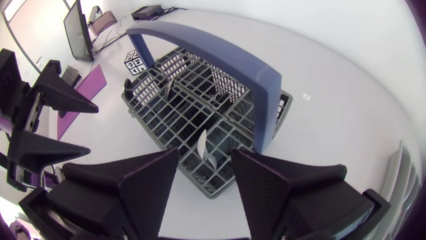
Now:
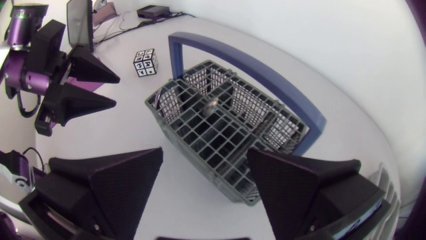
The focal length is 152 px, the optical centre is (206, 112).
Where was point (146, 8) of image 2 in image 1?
[140, 10]
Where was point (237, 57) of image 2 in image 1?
[161, 29]
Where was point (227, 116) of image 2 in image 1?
[191, 96]
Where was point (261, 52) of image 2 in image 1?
[254, 31]
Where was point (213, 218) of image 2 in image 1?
[200, 210]
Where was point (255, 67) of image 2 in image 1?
[174, 32]
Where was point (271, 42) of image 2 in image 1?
[264, 19]
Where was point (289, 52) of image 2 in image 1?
[285, 26]
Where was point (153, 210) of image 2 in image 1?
hidden
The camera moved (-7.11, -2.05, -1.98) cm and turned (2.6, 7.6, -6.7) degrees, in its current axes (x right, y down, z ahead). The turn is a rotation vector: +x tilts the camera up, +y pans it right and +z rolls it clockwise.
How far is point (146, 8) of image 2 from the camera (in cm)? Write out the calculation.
Same point in image 1: (140, 10)
Lens distortion: too large to triangulate
Depth by eye ≈ 78.1 cm
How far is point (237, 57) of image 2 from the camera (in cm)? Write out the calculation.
Same point in image 1: (161, 29)
Lens distortion: too large to triangulate
Depth by eye ≈ 12.6 cm
